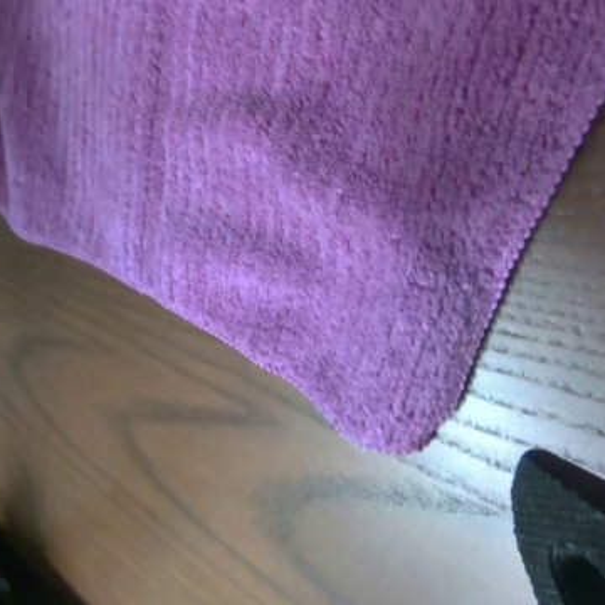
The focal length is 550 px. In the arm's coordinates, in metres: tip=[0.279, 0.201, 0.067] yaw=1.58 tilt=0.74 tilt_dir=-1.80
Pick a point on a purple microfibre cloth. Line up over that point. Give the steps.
Purple microfibre cloth: pixel (293, 158)
Spot straight below the gripper: (424, 372)
Gap right in the picture ≈ -0.046 m
Gap up in the picture ≈ 0.056 m
Picture right, in the arm's axes = (cos(yaw), sin(yaw)) = (cos(1.58), sin(1.58)) = (-0.009, 1.000)
Picture up, in the arm's axes = (-sin(yaw), cos(yaw)) = (-1.000, -0.009)
Move = gap right × picture right + gap up × picture up = -0.046 × (-0.009, 1.000) + 0.056 × (-1.000, -0.009) = (-0.056, -0.047) m
New position = tip + move = (0.279, 0.201) + (-0.056, -0.047) = (0.223, 0.154) m
Distance to move = √((-0.056)² + (-0.047)²) = 0.073 m
Lined up to begin with (within 0.02 m)? 0.073 ≥ 0.02, so no
